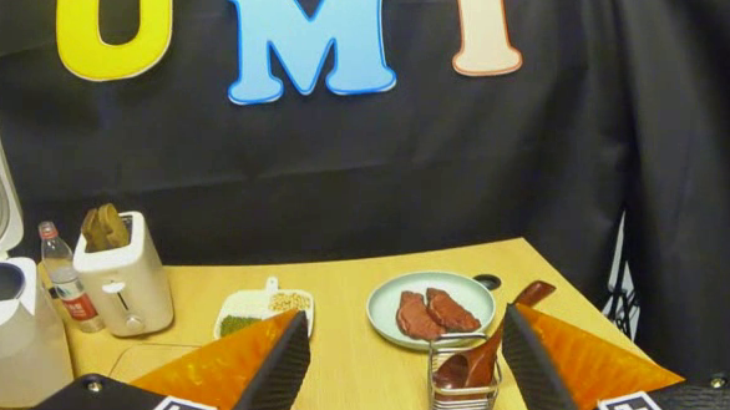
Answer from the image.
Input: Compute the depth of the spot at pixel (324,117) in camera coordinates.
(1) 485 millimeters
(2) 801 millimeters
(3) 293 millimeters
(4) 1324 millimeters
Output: 2
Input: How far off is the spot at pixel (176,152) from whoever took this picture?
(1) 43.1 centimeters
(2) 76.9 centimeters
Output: 2
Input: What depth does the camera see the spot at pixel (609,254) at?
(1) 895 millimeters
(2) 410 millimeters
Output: 1
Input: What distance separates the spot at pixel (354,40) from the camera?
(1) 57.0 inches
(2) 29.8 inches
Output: 2
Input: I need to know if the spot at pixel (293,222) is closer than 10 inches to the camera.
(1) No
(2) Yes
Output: 1
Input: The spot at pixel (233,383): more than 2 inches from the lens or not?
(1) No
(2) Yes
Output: 2
